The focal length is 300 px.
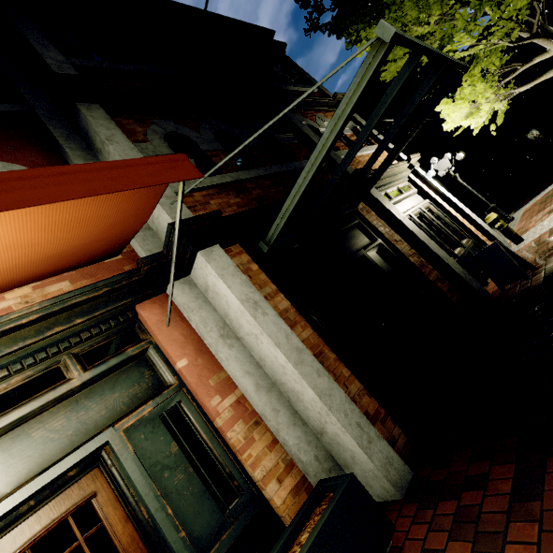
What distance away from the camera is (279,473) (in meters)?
2.94

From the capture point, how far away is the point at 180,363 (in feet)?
10.4

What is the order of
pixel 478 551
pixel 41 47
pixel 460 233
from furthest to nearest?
pixel 460 233 → pixel 41 47 → pixel 478 551

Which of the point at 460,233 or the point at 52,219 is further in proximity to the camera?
the point at 460,233

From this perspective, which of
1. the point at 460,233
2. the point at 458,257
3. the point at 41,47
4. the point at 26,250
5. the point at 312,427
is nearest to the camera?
the point at 26,250

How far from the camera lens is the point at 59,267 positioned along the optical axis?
2.94 meters

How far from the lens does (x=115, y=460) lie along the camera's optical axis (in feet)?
11.0

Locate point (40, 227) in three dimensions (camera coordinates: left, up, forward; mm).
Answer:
(1542, 319, 1978)

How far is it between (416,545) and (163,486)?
81.2 inches

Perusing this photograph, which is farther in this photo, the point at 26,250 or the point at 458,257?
the point at 458,257

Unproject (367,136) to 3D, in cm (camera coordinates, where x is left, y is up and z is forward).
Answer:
(-103, 159, 337)

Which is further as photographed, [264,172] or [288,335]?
[264,172]

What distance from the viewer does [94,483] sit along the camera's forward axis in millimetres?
3317

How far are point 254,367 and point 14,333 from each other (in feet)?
7.36

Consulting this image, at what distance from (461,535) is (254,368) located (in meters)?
2.10

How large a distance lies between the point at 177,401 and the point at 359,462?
190 centimetres

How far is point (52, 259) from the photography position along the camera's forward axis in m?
2.63

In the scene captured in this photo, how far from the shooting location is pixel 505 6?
16.7 feet

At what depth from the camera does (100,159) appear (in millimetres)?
4182

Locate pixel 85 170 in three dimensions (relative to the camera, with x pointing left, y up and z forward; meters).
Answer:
(1.02, 0.57, 1.62)

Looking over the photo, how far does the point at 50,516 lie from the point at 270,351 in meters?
2.74

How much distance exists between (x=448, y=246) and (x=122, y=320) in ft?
22.6

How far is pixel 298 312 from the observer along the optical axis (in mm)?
3649
